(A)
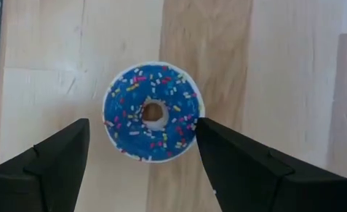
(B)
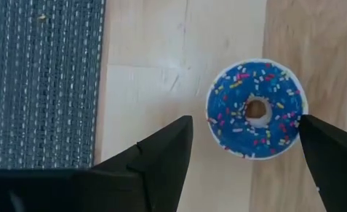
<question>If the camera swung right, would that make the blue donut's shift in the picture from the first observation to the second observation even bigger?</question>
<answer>no</answer>
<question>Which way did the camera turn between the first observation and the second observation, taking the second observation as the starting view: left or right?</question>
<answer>right</answer>
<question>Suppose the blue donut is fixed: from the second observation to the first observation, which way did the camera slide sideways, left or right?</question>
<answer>right</answer>
